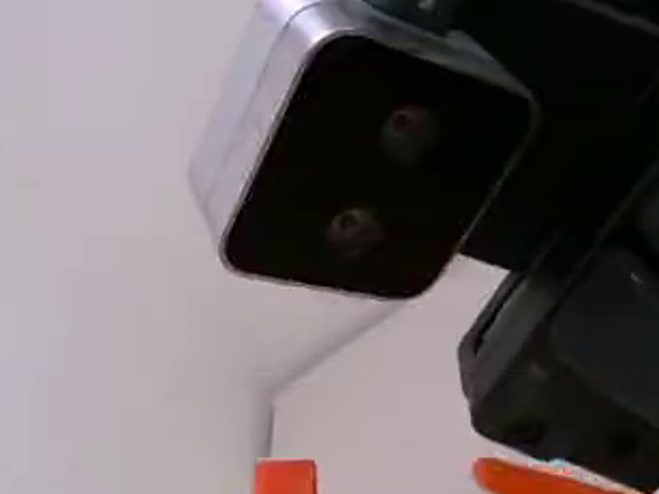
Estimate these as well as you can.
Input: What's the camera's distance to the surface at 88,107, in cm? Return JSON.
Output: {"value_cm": 87.5}
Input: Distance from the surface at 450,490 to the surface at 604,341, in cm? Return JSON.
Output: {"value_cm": 60.3}
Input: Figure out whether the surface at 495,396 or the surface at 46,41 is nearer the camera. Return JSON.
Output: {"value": "surface at 495,396"}
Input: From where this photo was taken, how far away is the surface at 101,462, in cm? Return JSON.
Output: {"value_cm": 71.6}
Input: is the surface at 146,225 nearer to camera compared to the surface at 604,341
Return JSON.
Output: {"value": false}
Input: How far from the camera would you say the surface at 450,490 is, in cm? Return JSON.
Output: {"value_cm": 70.1}
